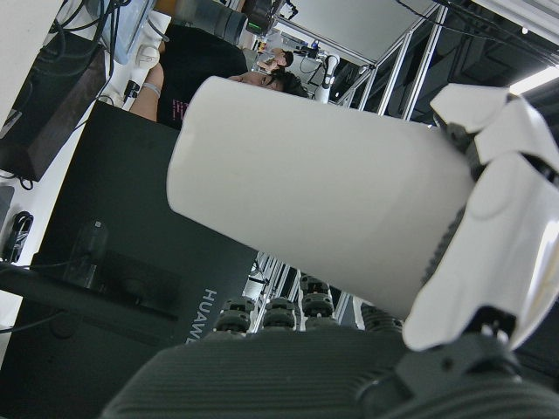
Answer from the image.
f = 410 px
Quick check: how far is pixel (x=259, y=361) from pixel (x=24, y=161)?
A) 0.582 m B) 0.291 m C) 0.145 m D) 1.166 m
A) 0.582 m
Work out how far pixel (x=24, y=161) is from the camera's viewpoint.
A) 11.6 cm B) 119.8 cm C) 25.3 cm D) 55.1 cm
D) 55.1 cm
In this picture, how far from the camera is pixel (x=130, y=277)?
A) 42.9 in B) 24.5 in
B) 24.5 in
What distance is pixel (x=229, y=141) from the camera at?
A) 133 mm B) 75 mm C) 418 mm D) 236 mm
A) 133 mm
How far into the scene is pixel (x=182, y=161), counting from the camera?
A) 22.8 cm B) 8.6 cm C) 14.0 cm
C) 14.0 cm
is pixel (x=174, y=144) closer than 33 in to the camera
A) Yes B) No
A) Yes
